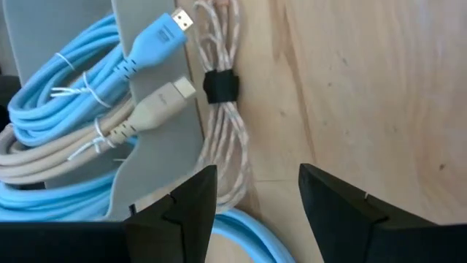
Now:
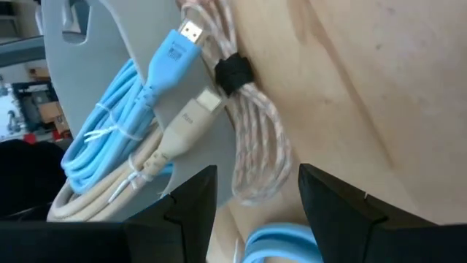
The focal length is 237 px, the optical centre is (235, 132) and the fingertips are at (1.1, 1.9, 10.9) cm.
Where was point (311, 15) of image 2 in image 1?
[287, 41]
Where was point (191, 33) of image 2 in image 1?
[182, 22]
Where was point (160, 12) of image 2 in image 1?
out of view
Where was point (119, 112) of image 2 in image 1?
[93, 75]
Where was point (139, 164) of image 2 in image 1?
[106, 130]
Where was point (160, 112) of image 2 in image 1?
[135, 86]
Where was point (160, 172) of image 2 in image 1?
[125, 141]
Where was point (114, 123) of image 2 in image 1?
[87, 85]
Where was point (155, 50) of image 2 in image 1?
[144, 27]
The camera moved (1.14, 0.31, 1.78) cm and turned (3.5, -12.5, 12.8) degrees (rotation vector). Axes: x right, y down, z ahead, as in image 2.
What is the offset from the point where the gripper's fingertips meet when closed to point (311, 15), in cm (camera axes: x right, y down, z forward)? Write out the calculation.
In image 1: (287, 41)
Lens distortion: small
With the camera's turn undone = (287, 41) rotated by (-3.5, 12.5, -12.8) degrees = (321, 36)
Disparity in y = 36 − 15 = 21 px
Pixels from centre = 36 − 132 = -96 px
Depth = (focal length × move down − pixels from centre × move ahead) ÷ disparity = (237 × 0.31 − (-96) × 1.78) ÷ 21 = (73.47 − (-170.88)) ÷ 21 = 244.35 ÷ 21 = 11.6 cm
Right of the camera = (x − centre x) × depth ÷ focal length = (311 − 235) × 11.6 ÷ 237 = 3.7 cm
Down from the camera = (y − centre y) × depth ÷ focal length = (15 − 132) × 11.6 ÷ 237 = -5.7 cm
Offset = (right, down, depth) − fingertips = (3.7, -5.7, 11.6) − (1.1, 1.9, 10.9) = (2.6, -7.6, 0.7) cm
Would closing now pinch that exact spot? no
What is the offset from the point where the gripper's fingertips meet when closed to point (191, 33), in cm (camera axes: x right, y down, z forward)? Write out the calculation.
In image 1: (182, 22)
Lens distortion: small
With the camera's turn undone = (182, 22) rotated by (-3.5, 12.5, -12.8) degrees = (215, 50)
Disparity in x = 215 − 191 = 24 px
Pixels from centre = 215 − 235 = -20 px
Depth = (focal length × move right − pixels from centre × move ahead) ÷ disparity = (237 × 1.14 − (-20) × 1.78) ÷ 24 = (270.18 − (-35.6)) ÷ 24 = 305.78 ÷ 24 = 12.7 cm
Right of the camera = (x − centre x) × depth ÷ focal length = (191 − 235) × 12.7 ÷ 237 = -2.4 cm
Down from the camera = (y − centre y) × depth ÷ focal length = (33 − 132) × 12.7 ÷ 237 = -5.3 cm
Offset = (right, down, depth) − fingertips = (-2.4, -5.3, 12.7) − (1.1, 1.9, 10.9) = (-3.5, -7.2, 1.8) cm
Would closing now pinch that exact spot? no
